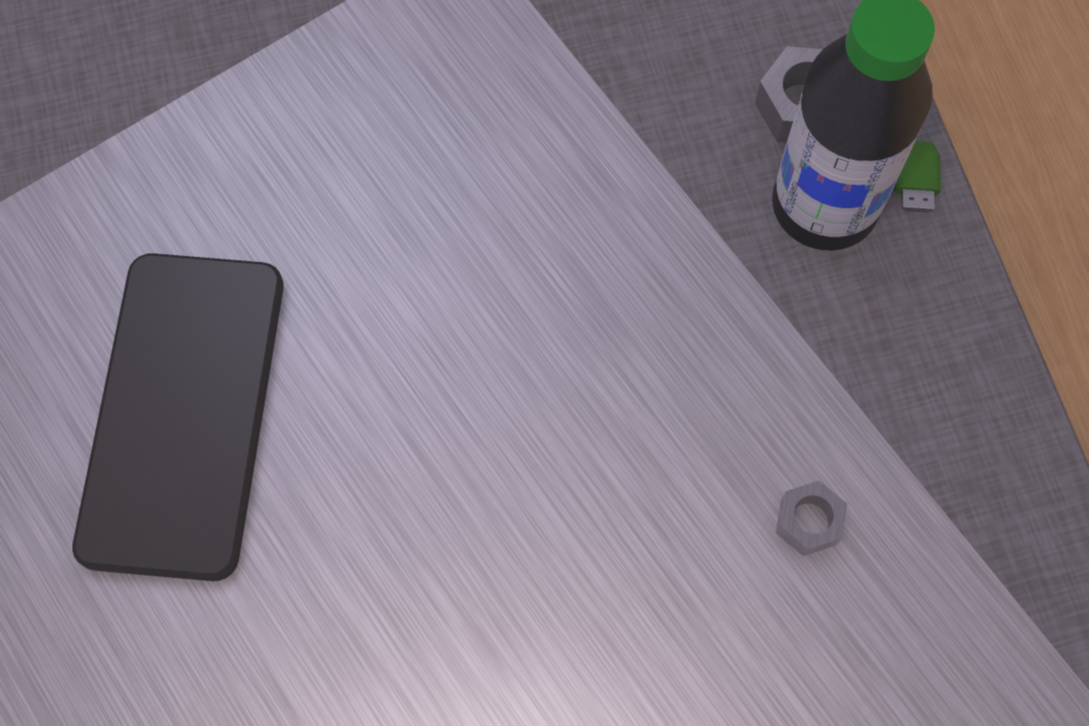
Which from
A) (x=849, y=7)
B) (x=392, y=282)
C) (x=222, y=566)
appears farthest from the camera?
(x=849, y=7)

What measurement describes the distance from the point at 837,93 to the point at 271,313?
0.258 m

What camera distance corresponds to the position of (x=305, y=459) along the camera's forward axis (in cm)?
63.5

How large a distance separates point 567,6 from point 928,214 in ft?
0.644

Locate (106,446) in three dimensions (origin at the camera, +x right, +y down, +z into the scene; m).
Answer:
(-0.185, 0.035, 0.629)

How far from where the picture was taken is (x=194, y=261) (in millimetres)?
658

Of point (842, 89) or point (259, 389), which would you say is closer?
point (842, 89)

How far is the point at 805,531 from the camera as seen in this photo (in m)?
0.608

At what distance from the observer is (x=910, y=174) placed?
0.670 meters

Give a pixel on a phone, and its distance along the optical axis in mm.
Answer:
(179, 418), 633 mm

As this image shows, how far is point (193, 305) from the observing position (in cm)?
65.1

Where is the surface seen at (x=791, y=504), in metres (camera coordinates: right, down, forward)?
(0.102, 0.058, 0.612)

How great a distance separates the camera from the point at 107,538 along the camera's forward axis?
2.019 feet

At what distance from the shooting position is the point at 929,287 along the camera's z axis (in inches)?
25.98

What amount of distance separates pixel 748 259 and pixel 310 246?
196 mm

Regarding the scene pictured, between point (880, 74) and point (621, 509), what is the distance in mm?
207

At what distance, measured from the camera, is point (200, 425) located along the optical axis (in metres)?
0.632

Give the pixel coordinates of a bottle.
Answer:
(855, 125)

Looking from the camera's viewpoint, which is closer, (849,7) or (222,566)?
(222,566)
